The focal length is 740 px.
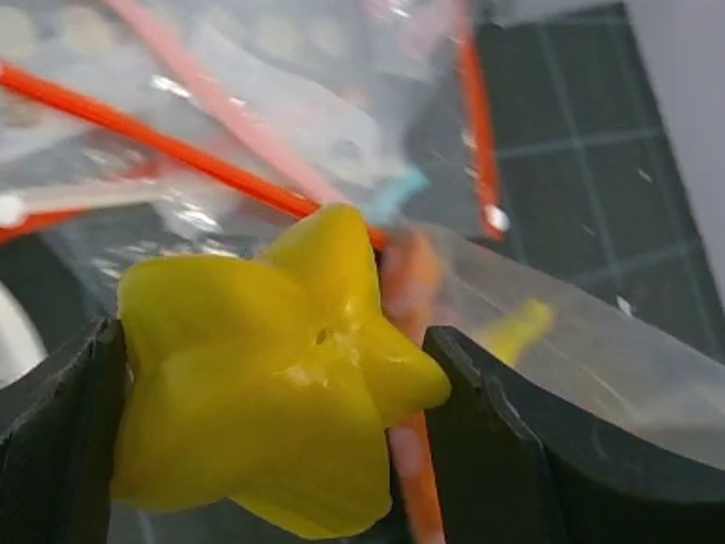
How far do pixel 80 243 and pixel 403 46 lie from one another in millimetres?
270

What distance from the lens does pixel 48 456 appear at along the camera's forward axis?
3.67 inches

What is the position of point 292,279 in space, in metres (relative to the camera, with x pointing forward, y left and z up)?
(0.128, 0.012, -0.001)

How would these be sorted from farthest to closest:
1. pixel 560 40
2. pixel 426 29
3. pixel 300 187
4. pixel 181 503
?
pixel 560 40
pixel 426 29
pixel 300 187
pixel 181 503

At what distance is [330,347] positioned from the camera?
0.12m

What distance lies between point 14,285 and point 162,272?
247mm

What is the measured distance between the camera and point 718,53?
0.72m

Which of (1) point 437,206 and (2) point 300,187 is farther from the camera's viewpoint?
(1) point 437,206

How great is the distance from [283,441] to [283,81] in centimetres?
36.2

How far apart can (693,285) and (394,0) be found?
0.37 metres

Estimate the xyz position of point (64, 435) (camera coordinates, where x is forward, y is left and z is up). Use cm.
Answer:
(10.1, 4.2, -2.3)

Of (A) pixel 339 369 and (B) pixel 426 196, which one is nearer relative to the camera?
(A) pixel 339 369

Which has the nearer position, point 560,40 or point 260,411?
point 260,411

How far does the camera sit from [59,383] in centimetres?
10.3

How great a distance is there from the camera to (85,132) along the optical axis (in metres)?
0.37

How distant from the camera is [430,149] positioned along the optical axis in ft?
1.69

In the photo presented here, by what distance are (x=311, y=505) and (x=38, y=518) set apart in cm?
5.1

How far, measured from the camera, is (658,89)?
711mm

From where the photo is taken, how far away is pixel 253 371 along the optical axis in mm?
115

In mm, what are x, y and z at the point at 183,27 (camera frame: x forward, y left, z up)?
(416, 103, 142)

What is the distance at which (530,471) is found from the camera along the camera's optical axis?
0.09 m

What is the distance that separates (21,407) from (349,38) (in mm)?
432

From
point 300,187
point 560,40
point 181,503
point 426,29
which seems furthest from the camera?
point 560,40
